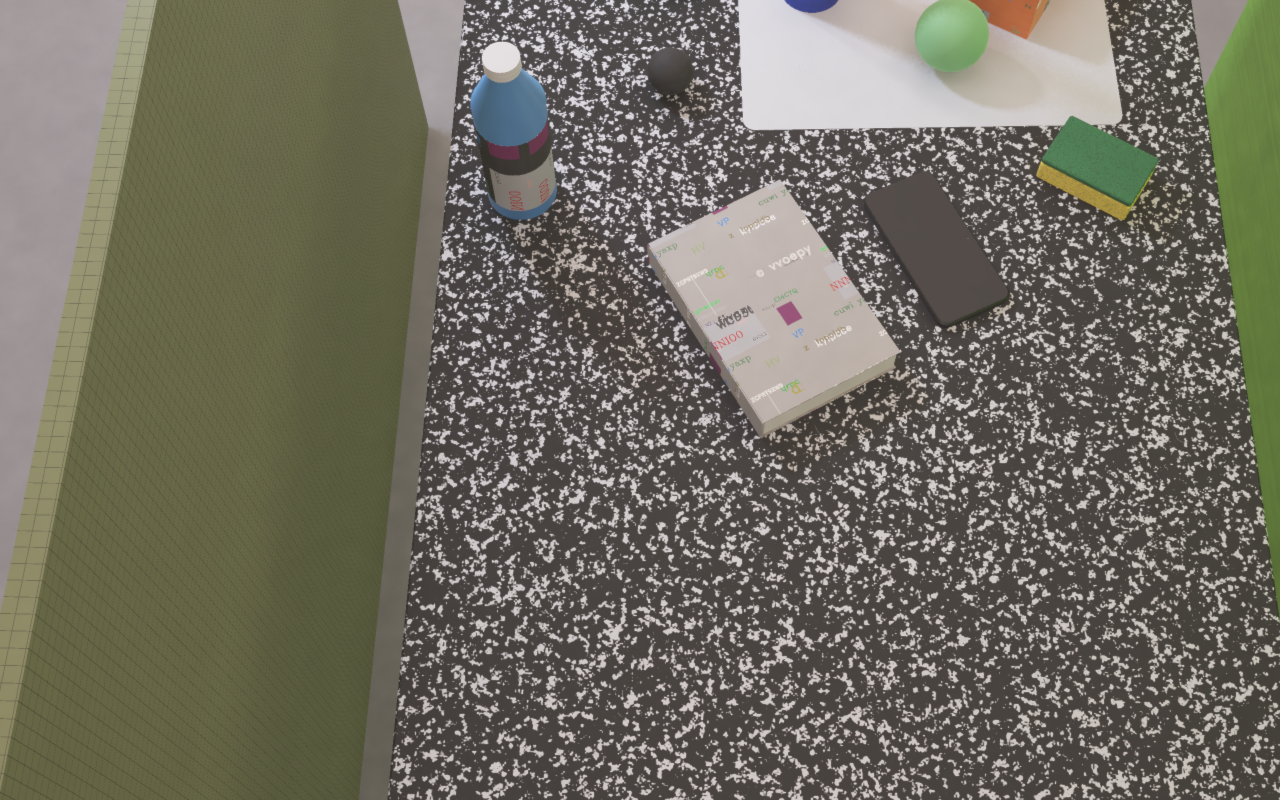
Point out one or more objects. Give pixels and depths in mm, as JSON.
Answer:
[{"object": "book", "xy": [772, 308], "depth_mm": 1340}, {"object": "phone", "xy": [935, 249], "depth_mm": 1387}]

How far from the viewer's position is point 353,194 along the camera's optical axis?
5.613 ft

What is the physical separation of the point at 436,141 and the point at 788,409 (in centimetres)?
102.8

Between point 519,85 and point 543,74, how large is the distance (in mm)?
216

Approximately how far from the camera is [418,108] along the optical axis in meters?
2.103

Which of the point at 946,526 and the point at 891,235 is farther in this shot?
the point at 891,235

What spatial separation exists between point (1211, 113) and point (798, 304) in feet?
3.095

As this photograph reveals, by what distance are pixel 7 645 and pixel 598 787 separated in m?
0.478

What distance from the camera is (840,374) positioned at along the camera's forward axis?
1.313 metres

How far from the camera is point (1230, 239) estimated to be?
1.939 metres

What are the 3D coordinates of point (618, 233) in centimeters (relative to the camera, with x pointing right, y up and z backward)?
(-1.9, 14.7, -141.0)

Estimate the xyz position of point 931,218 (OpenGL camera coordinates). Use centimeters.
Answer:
(25.6, 16.0, -140.0)

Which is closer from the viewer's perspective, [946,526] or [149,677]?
[149,677]

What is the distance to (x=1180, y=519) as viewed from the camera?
1.287 meters

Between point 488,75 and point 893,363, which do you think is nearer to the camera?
point 488,75

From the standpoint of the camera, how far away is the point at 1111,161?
139.7 centimetres

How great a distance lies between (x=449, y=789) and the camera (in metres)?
1.207

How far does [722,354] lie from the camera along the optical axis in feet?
4.341
